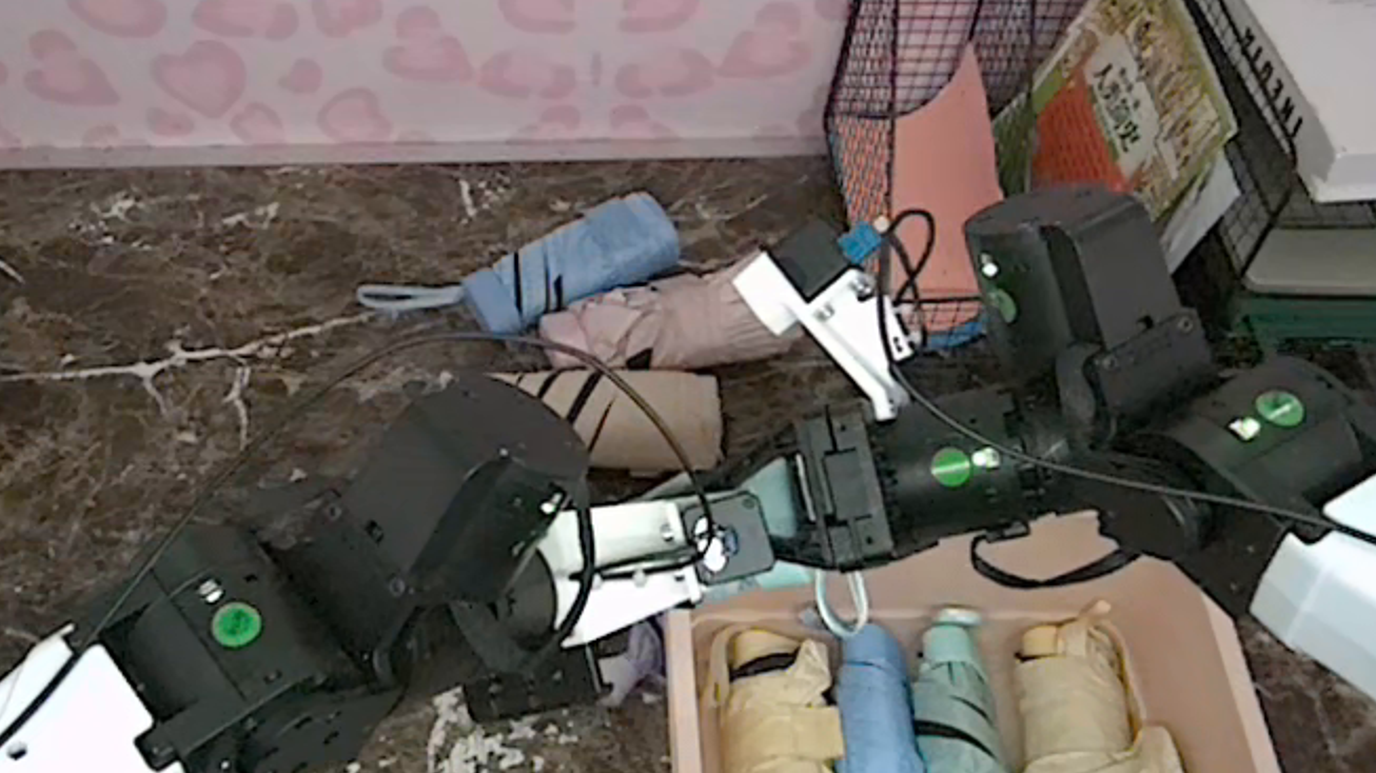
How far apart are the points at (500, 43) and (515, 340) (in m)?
0.234
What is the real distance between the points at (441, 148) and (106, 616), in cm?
79.6
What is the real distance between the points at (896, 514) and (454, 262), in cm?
58.6
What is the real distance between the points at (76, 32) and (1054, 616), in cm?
79.8
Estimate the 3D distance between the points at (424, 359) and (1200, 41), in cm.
54.9
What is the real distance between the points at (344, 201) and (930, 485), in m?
0.669
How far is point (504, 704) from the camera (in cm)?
64.6
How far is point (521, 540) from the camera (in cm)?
53.7
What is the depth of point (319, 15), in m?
1.178
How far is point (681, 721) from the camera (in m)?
0.787
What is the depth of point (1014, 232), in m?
0.593
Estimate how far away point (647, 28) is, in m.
1.185
